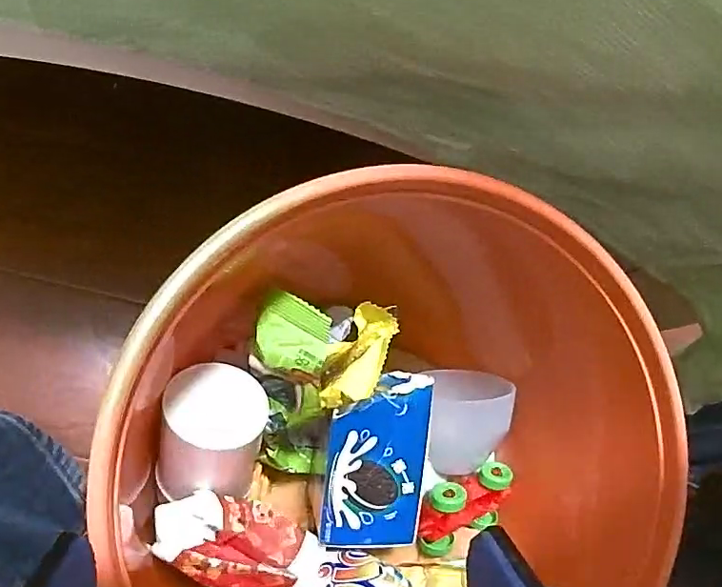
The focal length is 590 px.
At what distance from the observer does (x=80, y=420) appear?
0.393 m

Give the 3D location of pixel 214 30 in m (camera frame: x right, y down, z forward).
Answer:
(-0.049, -0.097, 0.194)

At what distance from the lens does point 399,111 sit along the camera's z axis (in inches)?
8.90

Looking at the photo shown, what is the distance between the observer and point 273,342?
22.7 cm

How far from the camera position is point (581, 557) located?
25.8 cm

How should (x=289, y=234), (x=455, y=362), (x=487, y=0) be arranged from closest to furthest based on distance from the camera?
(x=487, y=0)
(x=289, y=234)
(x=455, y=362)

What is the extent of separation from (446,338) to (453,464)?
2.81 inches

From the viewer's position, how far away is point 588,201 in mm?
254

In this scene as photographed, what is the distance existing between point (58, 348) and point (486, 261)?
323 millimetres

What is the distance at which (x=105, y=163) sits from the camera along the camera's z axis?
0.446m

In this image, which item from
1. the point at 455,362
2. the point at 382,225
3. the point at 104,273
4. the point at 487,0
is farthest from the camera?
the point at 104,273

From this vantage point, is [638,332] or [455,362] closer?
[638,332]

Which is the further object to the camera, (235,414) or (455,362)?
(455,362)

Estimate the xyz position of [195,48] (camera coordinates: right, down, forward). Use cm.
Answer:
(-5.9, -9.6, 20.5)

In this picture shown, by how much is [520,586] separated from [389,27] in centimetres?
16.7

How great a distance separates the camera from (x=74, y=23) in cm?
19.3

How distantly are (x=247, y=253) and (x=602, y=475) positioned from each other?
0.666 feet

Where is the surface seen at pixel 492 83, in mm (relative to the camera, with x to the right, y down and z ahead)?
(48, -75, 196)

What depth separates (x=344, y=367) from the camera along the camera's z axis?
0.235 metres

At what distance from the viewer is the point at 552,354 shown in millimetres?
283

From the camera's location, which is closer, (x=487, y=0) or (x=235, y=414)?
(x=487, y=0)

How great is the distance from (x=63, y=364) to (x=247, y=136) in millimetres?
240
